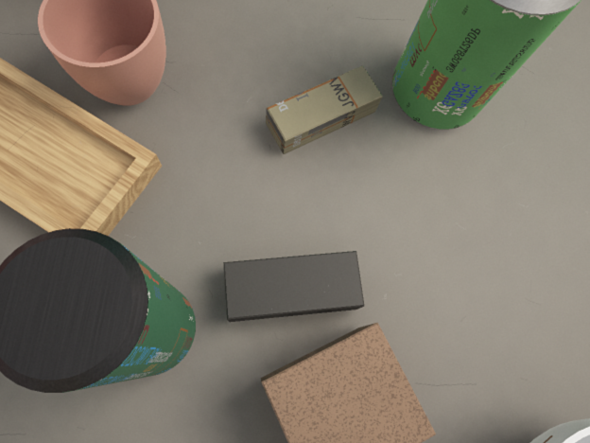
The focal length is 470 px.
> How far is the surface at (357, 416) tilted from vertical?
approx. 90°
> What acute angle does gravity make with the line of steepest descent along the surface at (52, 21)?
approx. 1°
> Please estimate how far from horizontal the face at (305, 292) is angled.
approx. 0°
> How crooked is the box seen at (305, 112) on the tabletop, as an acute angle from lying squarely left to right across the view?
approx. 28°
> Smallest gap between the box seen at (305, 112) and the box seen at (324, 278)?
approx. 7.3 centimetres
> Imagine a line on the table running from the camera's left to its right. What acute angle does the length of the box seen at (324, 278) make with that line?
approx. 6°
